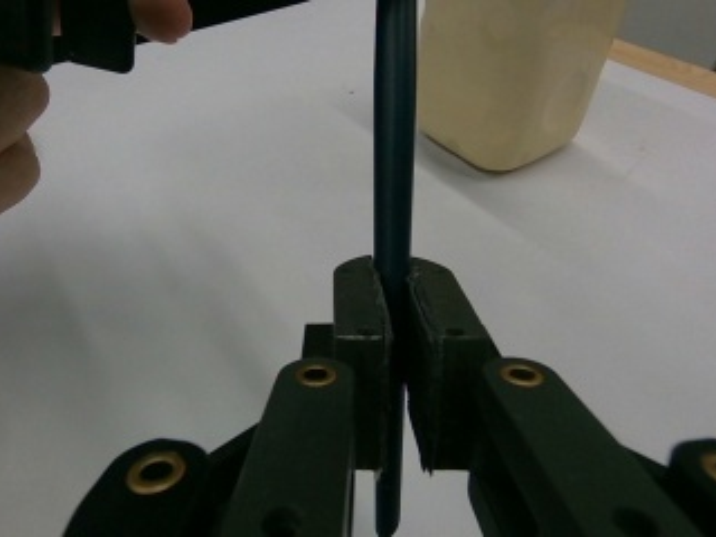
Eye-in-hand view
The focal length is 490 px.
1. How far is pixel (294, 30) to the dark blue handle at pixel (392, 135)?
0.420 meters
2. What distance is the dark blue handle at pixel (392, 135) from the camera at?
0.079 meters
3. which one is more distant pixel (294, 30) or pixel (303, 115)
pixel (294, 30)
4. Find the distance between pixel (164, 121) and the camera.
0.329 meters
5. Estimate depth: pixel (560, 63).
0.237 meters
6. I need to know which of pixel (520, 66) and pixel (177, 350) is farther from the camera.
pixel (520, 66)
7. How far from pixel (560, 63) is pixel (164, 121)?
0.248 meters
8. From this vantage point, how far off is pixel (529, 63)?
0.229 meters
